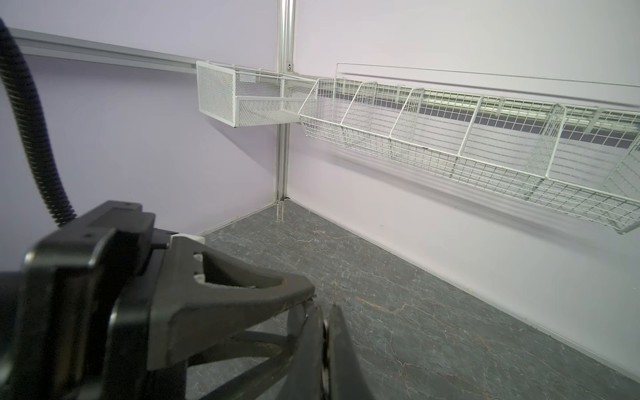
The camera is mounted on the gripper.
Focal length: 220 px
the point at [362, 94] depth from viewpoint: 566 mm
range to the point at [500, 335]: 436 mm
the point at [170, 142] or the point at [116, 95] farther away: The point at [170, 142]
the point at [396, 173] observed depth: 603 mm
